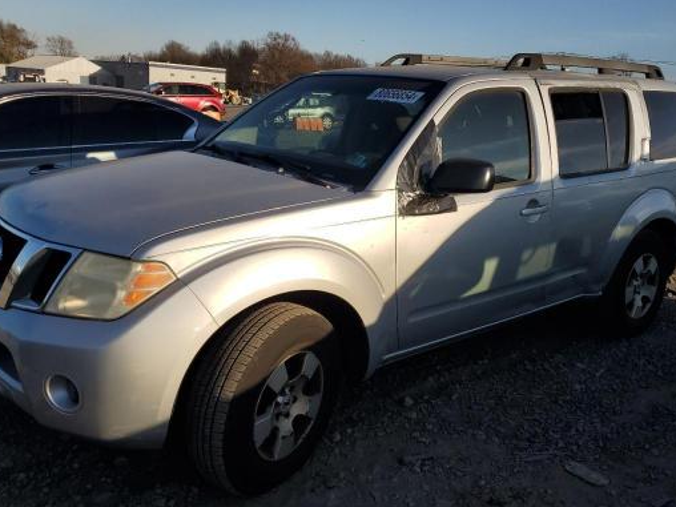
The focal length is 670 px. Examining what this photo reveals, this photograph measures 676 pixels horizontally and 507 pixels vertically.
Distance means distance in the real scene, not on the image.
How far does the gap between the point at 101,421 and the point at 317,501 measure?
97 cm

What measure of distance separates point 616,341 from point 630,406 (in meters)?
0.97

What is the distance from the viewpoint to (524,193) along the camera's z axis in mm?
3649

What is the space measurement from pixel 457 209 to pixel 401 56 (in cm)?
161

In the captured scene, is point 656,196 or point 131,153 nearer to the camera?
point 656,196

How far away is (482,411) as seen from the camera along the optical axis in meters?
3.61

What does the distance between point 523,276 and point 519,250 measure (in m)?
0.18

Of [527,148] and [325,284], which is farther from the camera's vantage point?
[527,148]

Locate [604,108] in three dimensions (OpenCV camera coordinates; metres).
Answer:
(1.73, -0.94, 4.27)

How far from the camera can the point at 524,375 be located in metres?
4.07

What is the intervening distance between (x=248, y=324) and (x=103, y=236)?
2.05 feet

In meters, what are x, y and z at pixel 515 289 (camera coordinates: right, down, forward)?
(1.01, 0.20, 3.77)

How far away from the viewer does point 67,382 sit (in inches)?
94.9

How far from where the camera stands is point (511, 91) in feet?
12.2

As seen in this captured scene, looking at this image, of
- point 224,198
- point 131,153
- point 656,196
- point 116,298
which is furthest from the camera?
point 131,153

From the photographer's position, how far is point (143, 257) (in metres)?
2.40

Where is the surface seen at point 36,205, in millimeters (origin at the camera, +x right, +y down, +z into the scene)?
(-1284, -205, 2911)

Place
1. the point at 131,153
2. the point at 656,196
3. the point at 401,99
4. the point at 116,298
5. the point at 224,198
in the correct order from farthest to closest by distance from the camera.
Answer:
the point at 131,153
the point at 656,196
the point at 401,99
the point at 224,198
the point at 116,298

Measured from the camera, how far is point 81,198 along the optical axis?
9.53ft

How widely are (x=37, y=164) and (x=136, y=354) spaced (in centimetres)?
350

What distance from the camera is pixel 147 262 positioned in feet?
7.91

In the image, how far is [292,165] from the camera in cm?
338
